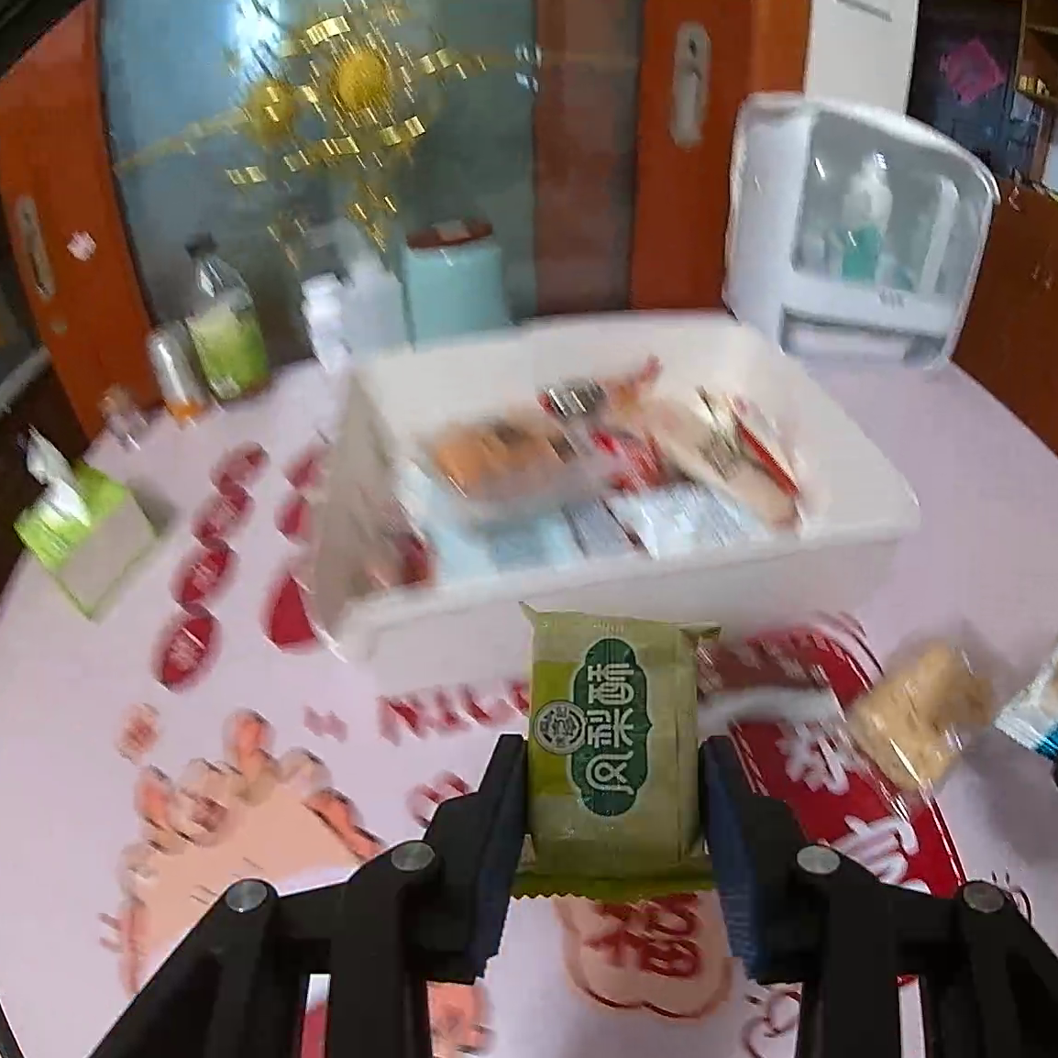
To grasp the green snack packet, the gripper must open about 3.4 centimeters.
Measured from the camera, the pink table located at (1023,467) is 46.6 centimeters away.
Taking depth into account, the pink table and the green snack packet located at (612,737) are 59.4 centimeters apart.
